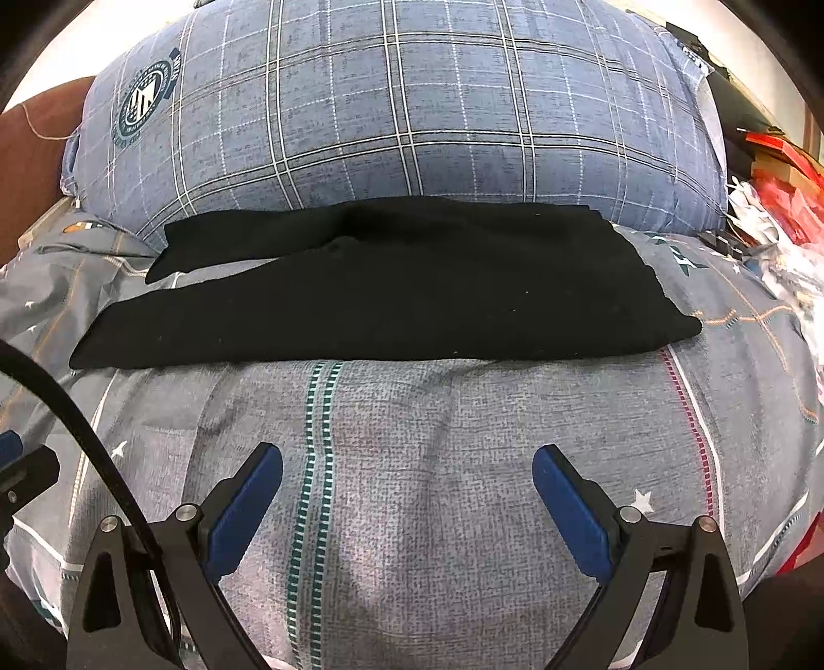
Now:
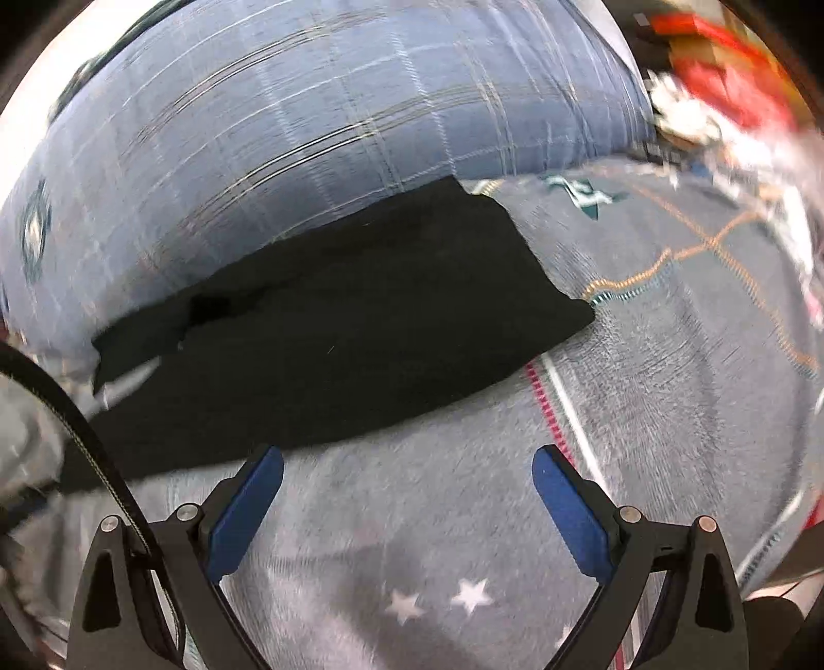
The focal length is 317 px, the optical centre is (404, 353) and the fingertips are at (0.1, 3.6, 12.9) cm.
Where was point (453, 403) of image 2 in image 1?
[601, 358]
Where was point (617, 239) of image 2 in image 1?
[700, 293]
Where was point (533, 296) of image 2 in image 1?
[659, 307]
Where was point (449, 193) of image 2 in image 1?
[591, 217]
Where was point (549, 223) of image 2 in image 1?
[663, 265]
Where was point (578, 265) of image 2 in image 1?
[686, 298]
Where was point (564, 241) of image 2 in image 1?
[675, 280]
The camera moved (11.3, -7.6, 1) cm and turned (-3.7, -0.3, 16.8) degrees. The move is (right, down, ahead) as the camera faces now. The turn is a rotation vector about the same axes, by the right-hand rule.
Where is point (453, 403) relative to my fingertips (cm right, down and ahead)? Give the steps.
In image 1: (601, 358)
Lens distortion: too large to triangulate
Estimated depth ≈ 16.4 cm
Right of the camera = (x - centre x) × depth / focal length = (453 - 404) × 16.4 / 317 = 2.5 cm
Down from the camera = (y - centre y) × depth / focal length = (403 - 353) × 16.4 / 317 = 2.6 cm
From the fingertips = (right, down, depth) - fingertips = (2.5, 2.6, 16.4) - (0.1, 3.6, 12.9) = (2.4, -1.0, 3.5) cm
Is that point where the fingertips would close? no
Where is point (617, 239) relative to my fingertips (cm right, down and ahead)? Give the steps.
In image 1: (700, 293)
Lens distortion: too large to triangulate
Estimated depth ≈ 19.9 cm
Right of the camera ≈ 17.0 cm
Down from the camera ≈ -9.1 cm
From the fingertips = (right, down, depth) - fingertips = (17.0, -9.1, 19.9) - (0.1, 3.6, 12.9) = (16.9, -12.7, 7.0) cm
Is that point where the fingertips would close? no
